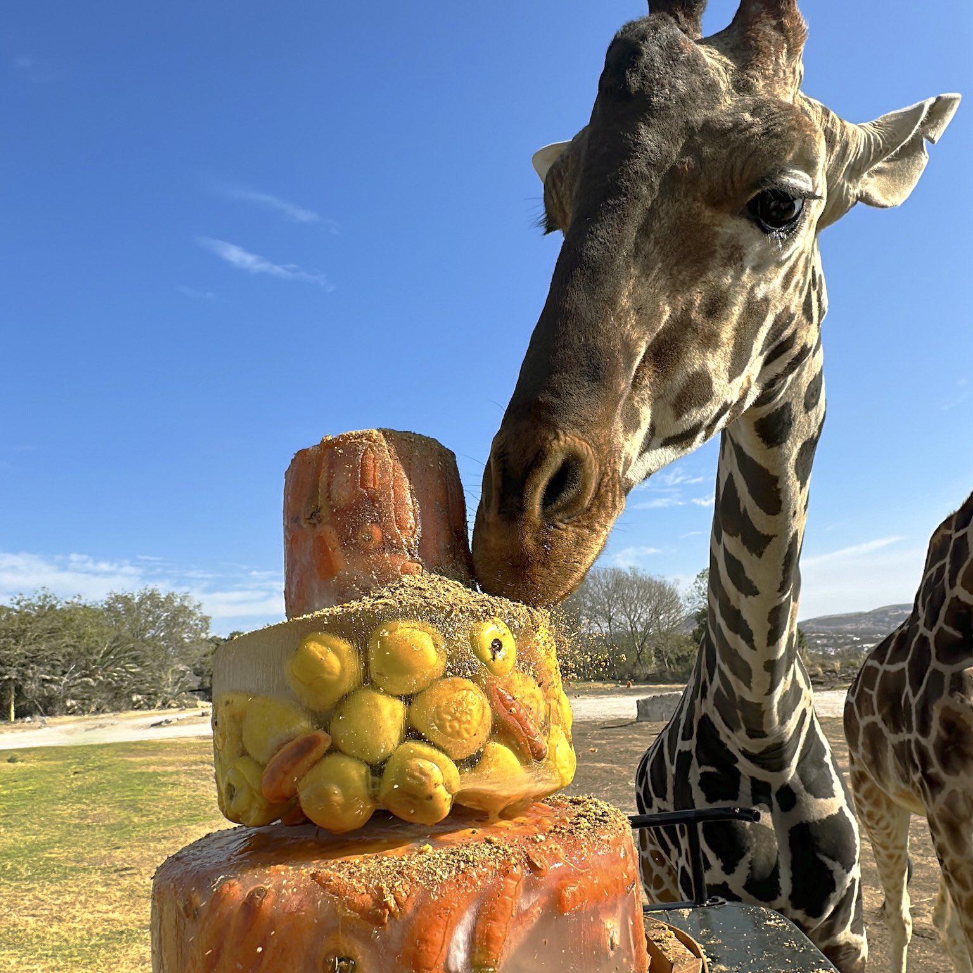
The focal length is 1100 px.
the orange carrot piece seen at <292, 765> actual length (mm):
66
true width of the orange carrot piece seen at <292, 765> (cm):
2.7
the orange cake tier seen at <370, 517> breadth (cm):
16.2
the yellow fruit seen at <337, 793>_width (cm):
5.9
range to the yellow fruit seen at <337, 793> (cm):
81.8
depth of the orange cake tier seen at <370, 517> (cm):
91.0
